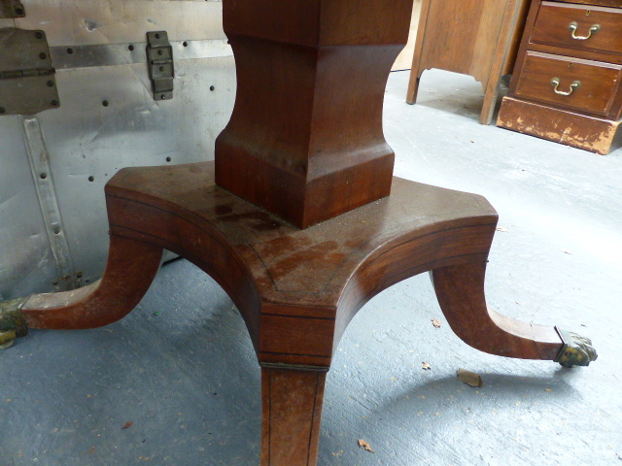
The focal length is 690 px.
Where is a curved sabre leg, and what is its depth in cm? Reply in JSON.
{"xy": [500, 326], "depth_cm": 89.5}
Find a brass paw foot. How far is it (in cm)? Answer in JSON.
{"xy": [575, 349], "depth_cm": 92.3}
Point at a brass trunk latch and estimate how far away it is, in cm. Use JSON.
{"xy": [160, 64], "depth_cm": 96.4}
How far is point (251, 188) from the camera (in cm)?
75.0
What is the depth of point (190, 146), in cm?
106.3
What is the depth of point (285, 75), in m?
0.688
